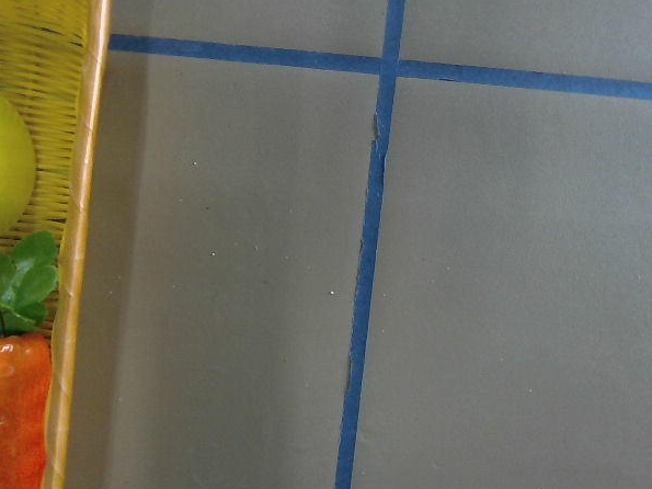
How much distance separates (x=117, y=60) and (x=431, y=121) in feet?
0.64

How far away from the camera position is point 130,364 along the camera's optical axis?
0.32m

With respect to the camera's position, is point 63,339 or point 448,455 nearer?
point 63,339

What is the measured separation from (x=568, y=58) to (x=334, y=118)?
0.467 feet

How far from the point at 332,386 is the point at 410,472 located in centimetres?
7.3

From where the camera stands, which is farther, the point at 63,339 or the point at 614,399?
the point at 614,399

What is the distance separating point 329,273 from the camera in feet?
1.02

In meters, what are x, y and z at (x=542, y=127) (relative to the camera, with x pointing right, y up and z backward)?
(0.129, 0.070, -0.300)

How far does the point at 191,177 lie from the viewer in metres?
0.31

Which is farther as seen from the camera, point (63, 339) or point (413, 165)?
point (413, 165)

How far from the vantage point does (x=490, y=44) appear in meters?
0.30

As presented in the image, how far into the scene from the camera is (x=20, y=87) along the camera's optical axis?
0.31 m

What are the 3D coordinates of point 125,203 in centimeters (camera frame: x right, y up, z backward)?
(-12.4, 2.5, -31.4)

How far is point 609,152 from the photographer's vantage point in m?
0.30

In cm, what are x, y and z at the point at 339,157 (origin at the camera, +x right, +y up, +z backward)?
(0.8, 5.3, -30.7)

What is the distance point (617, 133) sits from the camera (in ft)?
0.98

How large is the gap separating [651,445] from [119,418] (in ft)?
1.09

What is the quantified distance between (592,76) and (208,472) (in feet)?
1.11

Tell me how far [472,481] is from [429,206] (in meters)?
0.17

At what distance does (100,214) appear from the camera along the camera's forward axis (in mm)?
315

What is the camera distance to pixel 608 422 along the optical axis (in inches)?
12.20
